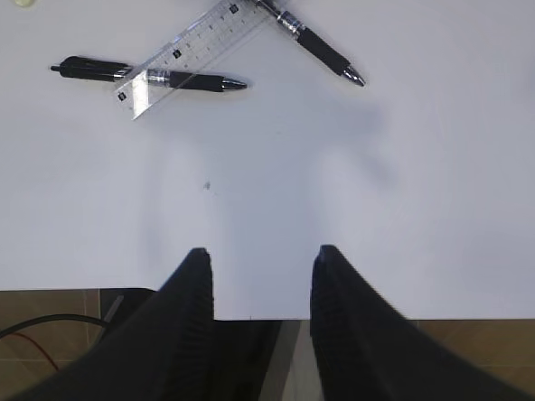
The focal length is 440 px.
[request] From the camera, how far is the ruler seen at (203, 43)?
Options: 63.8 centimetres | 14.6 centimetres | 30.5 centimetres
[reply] 30.5 centimetres
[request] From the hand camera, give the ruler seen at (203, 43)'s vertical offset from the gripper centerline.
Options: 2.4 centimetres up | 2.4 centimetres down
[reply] 2.4 centimetres up
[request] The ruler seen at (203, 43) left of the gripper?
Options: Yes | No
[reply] Yes
